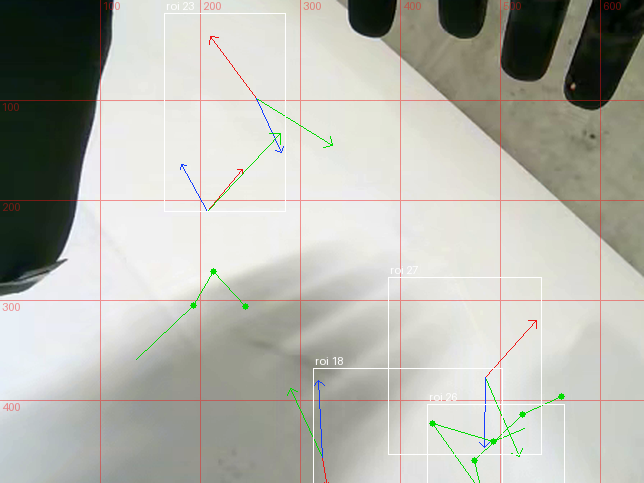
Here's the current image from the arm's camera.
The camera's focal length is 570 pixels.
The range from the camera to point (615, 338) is 44.3 cm.
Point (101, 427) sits 18.4 cm from the camera.
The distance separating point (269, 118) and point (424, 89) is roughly 33.1 cm.
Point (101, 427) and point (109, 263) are 7.2 cm apart.
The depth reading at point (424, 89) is 67.0 cm.
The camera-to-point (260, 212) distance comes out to 31.2 cm.
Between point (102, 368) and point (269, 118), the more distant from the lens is point (269, 118).
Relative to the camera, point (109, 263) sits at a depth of 23.3 cm.
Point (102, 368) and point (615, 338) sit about 39.7 cm from each other.
